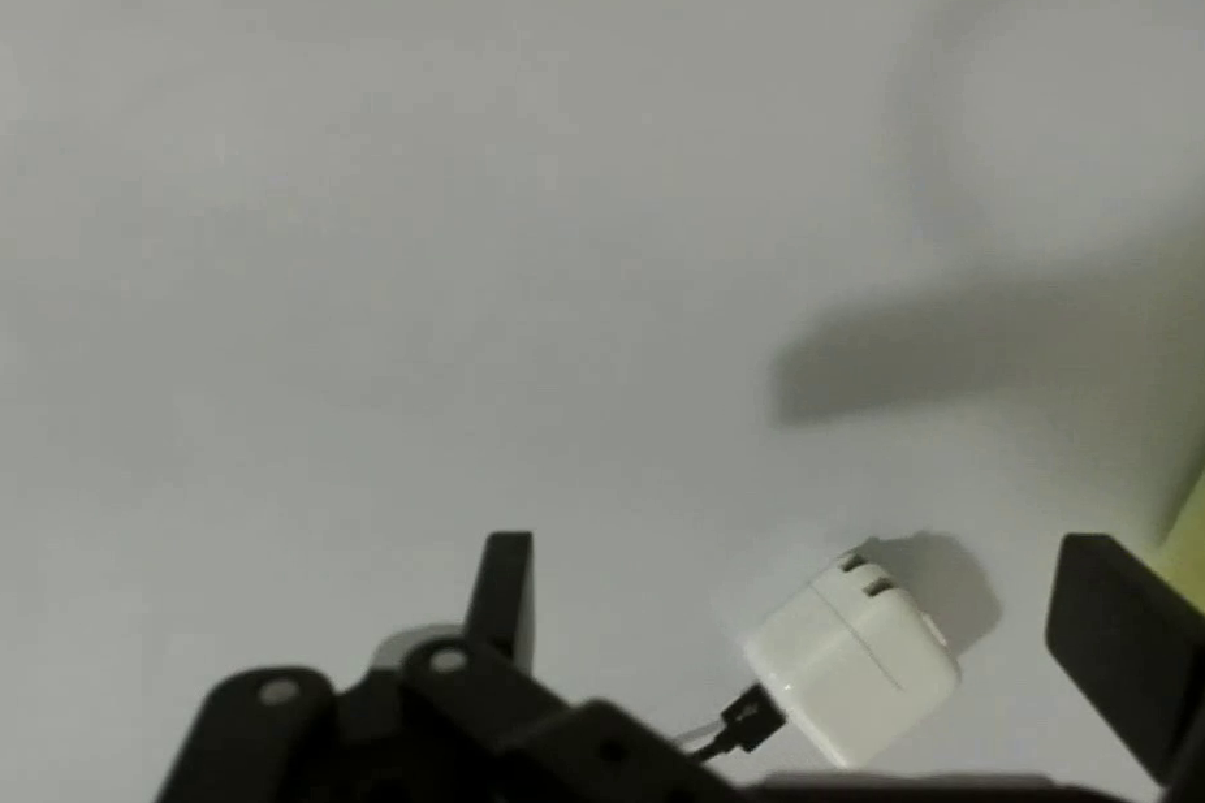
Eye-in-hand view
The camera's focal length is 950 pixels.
* **the plug block width across:** 5.0 centimeters
